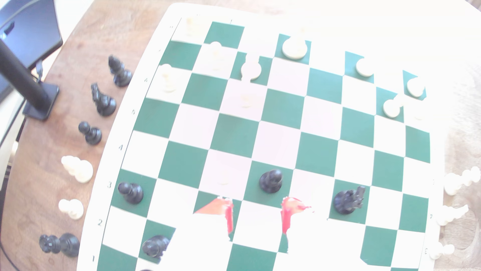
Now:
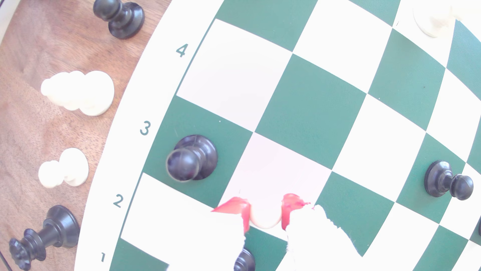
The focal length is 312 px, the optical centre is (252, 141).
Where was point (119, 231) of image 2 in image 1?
[101, 240]
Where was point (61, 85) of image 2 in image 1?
[70, 161]
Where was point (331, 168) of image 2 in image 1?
[195, 189]
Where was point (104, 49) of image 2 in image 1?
[85, 151]
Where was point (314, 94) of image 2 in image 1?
[180, 156]
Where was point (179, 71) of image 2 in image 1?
[120, 156]
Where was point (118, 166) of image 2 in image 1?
[98, 205]
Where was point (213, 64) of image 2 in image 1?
[134, 151]
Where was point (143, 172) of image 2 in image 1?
[111, 205]
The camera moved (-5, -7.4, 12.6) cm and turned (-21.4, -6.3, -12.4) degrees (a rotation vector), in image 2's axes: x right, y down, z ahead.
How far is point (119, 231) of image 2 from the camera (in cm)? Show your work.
In image 1: (101, 240)
Lens distortion: too large to triangulate
Estimated depth ≈ 12.9 cm
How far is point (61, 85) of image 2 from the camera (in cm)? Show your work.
In image 1: (70, 161)
Lens distortion: too large to triangulate
Estimated depth ≈ 8.8 cm
